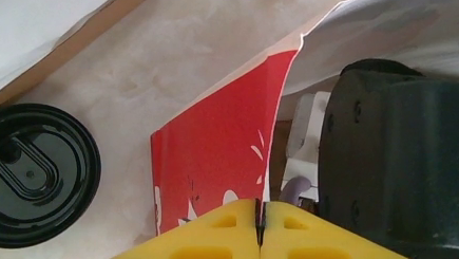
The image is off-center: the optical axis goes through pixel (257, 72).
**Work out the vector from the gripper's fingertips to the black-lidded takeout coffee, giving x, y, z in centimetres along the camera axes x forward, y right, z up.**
(17.7, -15.7, -3.4)

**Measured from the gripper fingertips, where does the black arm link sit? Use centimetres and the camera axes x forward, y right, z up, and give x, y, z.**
(-0.6, 4.1, 1.2)

